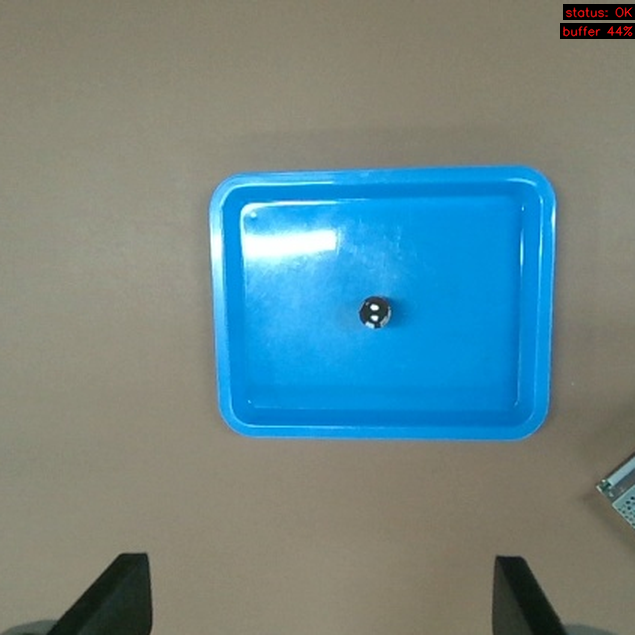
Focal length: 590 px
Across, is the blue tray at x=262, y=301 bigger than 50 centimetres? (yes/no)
No
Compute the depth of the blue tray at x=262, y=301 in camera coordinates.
About 60.6 centimetres
